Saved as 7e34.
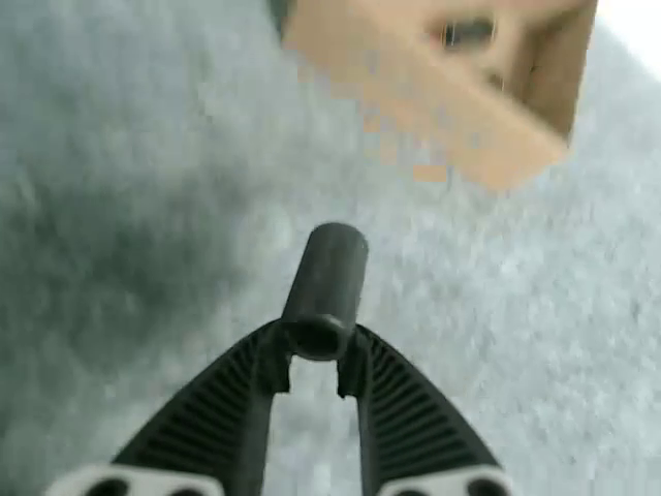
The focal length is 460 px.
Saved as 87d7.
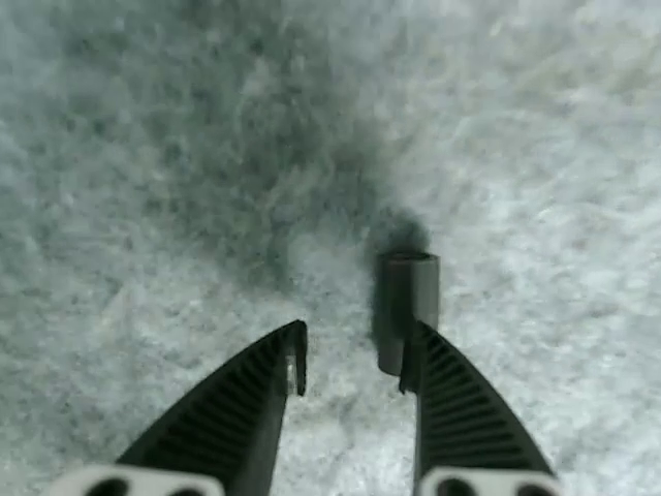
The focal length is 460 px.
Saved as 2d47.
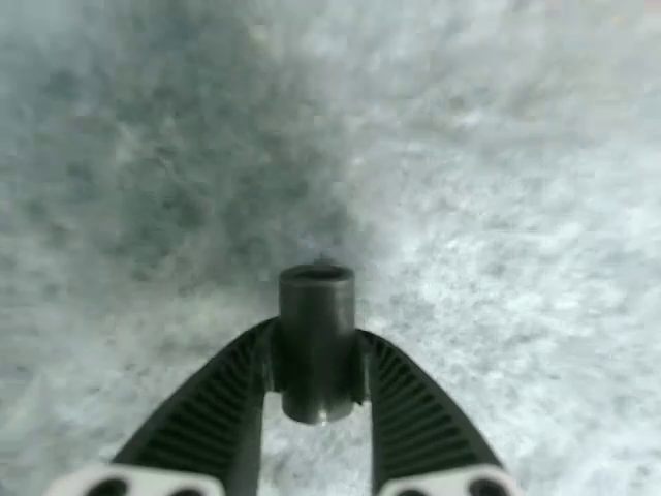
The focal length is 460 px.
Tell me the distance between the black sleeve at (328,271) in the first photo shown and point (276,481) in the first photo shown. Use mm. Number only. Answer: 108
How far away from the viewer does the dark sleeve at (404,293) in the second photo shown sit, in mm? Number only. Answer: 129
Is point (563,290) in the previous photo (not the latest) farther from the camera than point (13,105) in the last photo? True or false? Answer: True
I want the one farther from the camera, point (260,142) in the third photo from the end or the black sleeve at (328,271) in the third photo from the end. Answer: point (260,142) in the third photo from the end
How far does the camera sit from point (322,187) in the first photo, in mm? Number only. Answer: 229
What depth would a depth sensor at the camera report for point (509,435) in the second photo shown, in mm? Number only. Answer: 86
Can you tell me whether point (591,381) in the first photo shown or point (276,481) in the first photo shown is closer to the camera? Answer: point (276,481) in the first photo shown
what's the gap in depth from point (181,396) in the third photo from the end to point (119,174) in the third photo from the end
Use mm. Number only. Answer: 97
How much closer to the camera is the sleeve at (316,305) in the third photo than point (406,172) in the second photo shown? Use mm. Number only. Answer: 23
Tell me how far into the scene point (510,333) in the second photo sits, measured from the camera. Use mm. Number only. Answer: 146
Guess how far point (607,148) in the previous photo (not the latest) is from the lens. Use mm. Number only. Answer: 136
